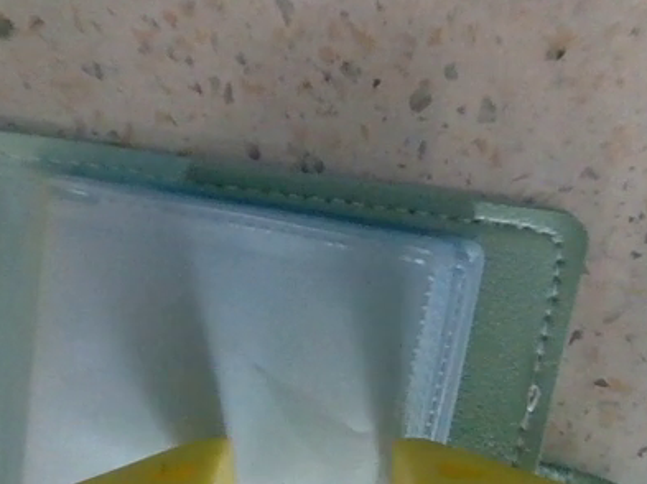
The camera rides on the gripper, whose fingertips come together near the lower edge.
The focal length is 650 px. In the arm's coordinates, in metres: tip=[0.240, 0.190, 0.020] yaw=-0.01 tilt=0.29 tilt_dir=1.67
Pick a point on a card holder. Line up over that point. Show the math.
Card holder: pixel (522, 307)
Spot straight below the gripper: (312, 449)
Offset right in the image ≈ 0.033 m
Offset up in the image ≈ 0.020 m
Image right, in the arm's axes = (cos(yaw), sin(yaw)) = (cos(-0.01), sin(-0.01)) = (1.000, -0.010)
Image up, in the arm's axes = (-sin(yaw), cos(yaw)) = (0.010, 1.000)
Move = offset right · image right + offset up · image up = 0.033 · (1.000, -0.010) + 0.020 · (0.010, 1.000) = (0.033, 0.020) m
Target = tip + move = (0.240, 0.190) + (0.033, 0.020) = (0.273, 0.210) m
Distance to move = √(0.033² + 0.020²) = 0.039 m
Already lined up (within 0.02 m)? 0.039 ≥ 0.02, so no
